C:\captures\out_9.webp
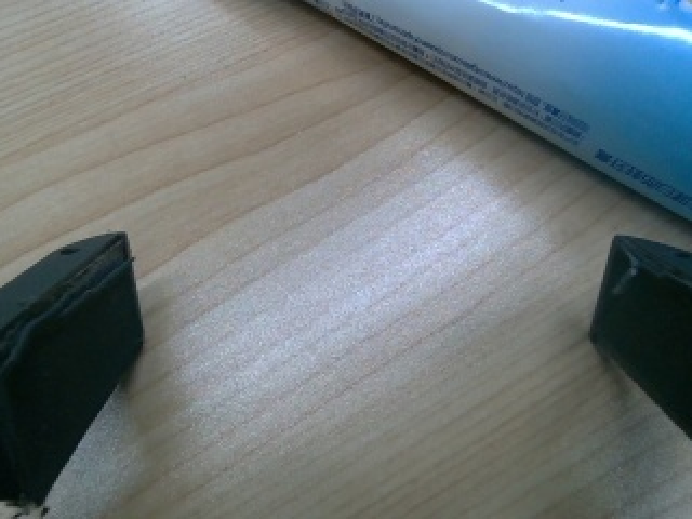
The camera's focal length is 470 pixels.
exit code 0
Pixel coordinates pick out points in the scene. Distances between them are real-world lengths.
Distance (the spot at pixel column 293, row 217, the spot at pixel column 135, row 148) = 4.4 cm
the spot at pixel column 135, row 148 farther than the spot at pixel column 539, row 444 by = 2.2 cm
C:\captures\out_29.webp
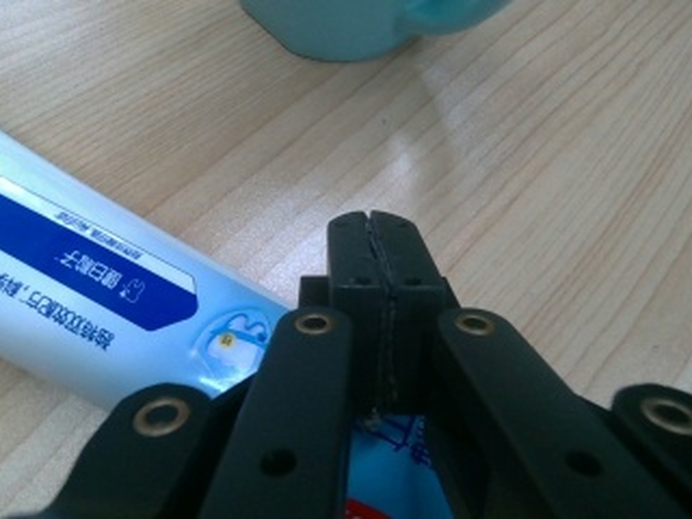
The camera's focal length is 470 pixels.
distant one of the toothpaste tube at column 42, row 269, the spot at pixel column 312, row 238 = the spot at pixel column 312, row 238
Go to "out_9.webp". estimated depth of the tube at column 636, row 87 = 9.2 cm
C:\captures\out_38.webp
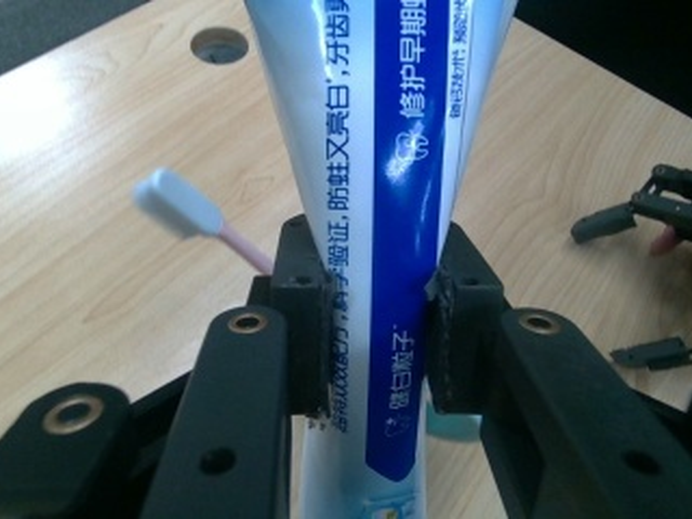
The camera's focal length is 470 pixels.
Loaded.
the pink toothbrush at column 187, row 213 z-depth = 14.7 cm
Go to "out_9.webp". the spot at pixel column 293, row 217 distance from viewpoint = 10.9 cm
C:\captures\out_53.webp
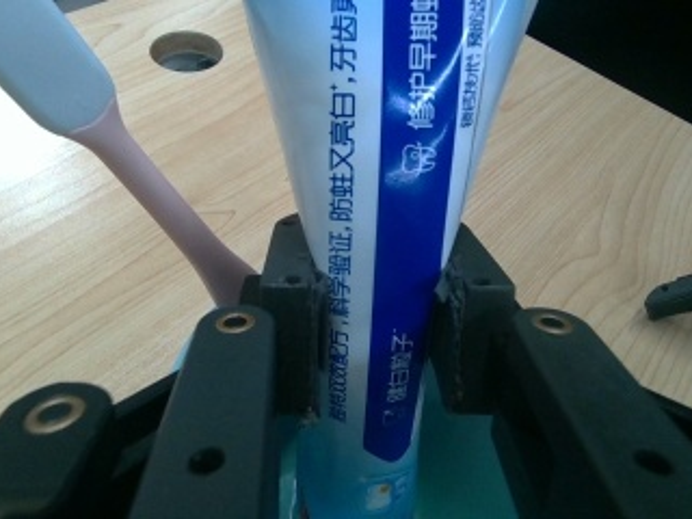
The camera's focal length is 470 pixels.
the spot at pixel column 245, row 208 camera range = 25.4 cm
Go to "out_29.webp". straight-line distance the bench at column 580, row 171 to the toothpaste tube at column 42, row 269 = 15.7 cm
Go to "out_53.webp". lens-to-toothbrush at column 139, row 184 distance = 8.0 cm
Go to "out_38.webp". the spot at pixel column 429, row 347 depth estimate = 9.2 cm
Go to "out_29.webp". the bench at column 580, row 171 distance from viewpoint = 15.7 cm
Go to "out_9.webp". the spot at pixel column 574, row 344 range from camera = 10.0 cm
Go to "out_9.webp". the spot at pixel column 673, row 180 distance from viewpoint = 9.6 cm
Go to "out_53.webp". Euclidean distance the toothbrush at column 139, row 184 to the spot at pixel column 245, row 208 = 17.6 cm
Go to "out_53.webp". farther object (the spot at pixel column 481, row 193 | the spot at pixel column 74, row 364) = the spot at pixel column 481, row 193
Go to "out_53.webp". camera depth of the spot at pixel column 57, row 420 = 5.7 cm
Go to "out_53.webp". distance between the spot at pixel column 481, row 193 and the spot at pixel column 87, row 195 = 22.3 cm
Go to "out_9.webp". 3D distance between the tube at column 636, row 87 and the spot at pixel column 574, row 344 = 5.3 cm
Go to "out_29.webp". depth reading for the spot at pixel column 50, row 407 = 11.4 cm
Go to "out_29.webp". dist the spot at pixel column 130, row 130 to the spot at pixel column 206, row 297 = 7.8 cm
